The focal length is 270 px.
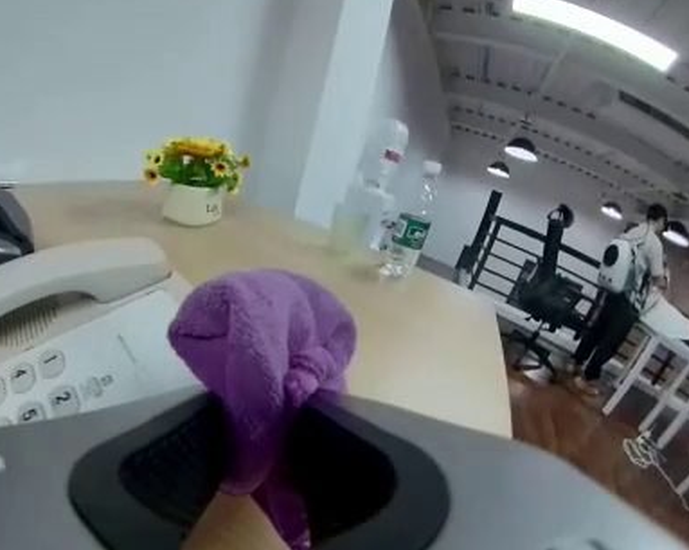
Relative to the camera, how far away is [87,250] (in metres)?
0.122

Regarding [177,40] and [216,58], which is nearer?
[177,40]

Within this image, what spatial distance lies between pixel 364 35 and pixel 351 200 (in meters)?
0.947

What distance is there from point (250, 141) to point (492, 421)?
1.221 m

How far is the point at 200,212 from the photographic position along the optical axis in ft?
1.515

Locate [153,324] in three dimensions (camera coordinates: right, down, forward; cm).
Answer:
(-10.9, 3.1, 13.1)

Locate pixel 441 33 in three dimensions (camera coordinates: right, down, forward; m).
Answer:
(1.260, -2.617, 2.436)

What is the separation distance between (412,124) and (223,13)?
3.002m

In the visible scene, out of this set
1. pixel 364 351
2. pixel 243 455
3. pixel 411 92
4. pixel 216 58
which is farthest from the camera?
pixel 411 92

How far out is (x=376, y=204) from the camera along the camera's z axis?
5.602 feet

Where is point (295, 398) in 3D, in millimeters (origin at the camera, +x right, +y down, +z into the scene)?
(-15, 42, 88)

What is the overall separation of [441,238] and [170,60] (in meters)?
5.750

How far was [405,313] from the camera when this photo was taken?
0.424m

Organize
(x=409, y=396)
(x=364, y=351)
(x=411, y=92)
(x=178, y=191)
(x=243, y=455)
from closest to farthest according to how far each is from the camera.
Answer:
1. (x=243, y=455)
2. (x=409, y=396)
3. (x=364, y=351)
4. (x=178, y=191)
5. (x=411, y=92)

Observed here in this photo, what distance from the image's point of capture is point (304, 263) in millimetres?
476

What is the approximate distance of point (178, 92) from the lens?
2.200 feet

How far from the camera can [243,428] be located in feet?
0.260

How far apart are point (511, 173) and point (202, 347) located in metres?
6.283

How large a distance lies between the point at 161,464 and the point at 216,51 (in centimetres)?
115.2

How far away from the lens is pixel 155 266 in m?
0.151

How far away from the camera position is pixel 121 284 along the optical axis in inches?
5.23

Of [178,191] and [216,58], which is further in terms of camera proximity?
[216,58]

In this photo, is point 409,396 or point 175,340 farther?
point 409,396
